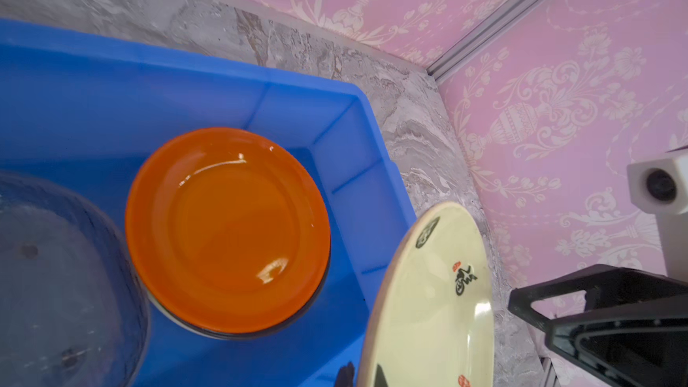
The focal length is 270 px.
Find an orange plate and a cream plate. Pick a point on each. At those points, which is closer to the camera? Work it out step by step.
Orange plate: at (229, 233), depth ≈ 20.7 cm
Cream plate: at (430, 335), depth ≈ 14.8 cm
Compare the depths: 14.8 < 20.7
Closer: cream plate
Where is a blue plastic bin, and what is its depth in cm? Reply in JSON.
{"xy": [90, 100], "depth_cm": 14.7}
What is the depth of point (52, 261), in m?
0.156
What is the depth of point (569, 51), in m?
0.526
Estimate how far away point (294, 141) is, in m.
0.293
